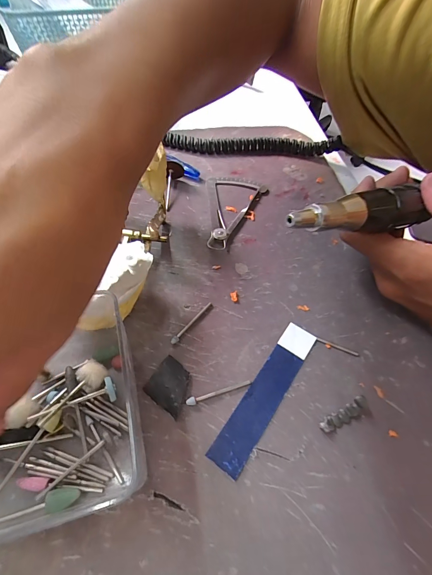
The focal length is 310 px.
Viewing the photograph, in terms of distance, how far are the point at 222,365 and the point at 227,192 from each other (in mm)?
176

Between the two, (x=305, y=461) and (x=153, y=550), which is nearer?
(x=153, y=550)

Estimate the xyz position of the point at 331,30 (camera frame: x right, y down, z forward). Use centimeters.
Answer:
(8.0, -17.8, 21.1)

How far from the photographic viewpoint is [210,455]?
0.173m

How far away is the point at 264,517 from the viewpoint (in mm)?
159

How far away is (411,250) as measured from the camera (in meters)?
0.183

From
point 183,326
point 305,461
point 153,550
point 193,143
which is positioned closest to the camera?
point 153,550

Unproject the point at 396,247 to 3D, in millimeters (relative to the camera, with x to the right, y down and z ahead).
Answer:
(110, -24, 187)

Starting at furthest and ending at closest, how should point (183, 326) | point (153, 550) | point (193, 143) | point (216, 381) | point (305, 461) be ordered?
point (193, 143) → point (183, 326) → point (216, 381) → point (305, 461) → point (153, 550)

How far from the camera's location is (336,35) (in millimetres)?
212

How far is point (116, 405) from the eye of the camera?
183 millimetres

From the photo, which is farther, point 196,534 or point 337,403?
point 337,403

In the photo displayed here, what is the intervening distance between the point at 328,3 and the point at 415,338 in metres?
0.241

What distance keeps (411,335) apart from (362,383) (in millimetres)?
56

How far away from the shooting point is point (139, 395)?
7.57 inches

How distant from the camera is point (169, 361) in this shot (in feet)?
0.664

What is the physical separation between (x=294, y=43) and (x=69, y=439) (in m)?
0.305

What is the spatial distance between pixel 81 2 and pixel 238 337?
50.0cm

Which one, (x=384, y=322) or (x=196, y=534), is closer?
(x=196, y=534)

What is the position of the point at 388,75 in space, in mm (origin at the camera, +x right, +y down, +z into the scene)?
(121, -150, 216)

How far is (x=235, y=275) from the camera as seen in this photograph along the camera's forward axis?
244 millimetres

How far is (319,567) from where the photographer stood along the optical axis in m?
0.149

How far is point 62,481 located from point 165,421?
59 millimetres
